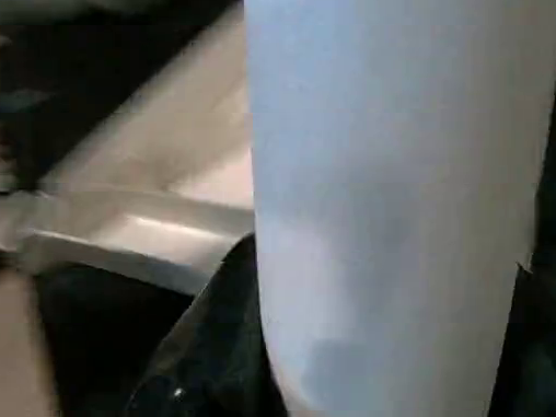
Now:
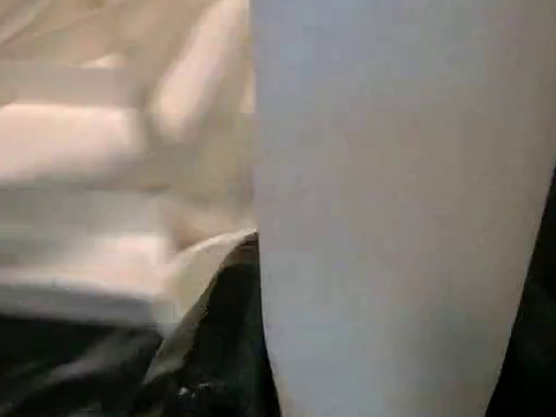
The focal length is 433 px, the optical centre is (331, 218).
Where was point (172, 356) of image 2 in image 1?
on the gripper
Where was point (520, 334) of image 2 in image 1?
on the gripper
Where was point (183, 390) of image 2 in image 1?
on the gripper
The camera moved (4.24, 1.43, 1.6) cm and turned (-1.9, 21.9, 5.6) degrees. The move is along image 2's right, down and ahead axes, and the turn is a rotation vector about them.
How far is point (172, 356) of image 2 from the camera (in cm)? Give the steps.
In image 1: it moves with the camera, so can't triangulate
Depth by eye ≈ 5.9 cm
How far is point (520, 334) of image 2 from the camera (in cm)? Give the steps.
In image 1: it moves with the camera, so can't triangulate
Depth by eye ≈ 6.6 cm
